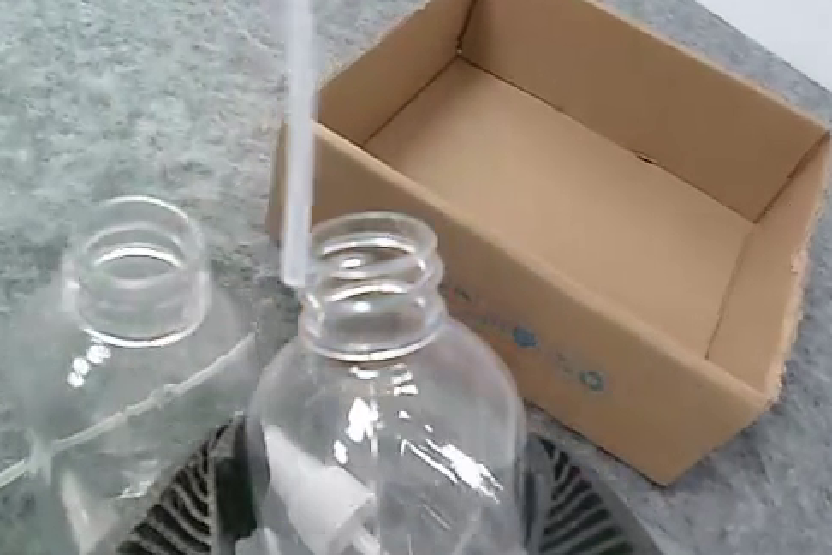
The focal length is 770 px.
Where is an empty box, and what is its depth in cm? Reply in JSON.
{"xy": [545, 338], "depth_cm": 21.6}
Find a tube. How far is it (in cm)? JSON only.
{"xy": [291, 64], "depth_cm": 31.2}
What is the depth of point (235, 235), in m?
0.26
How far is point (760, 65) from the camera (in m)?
0.40
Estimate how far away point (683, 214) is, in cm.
31.5
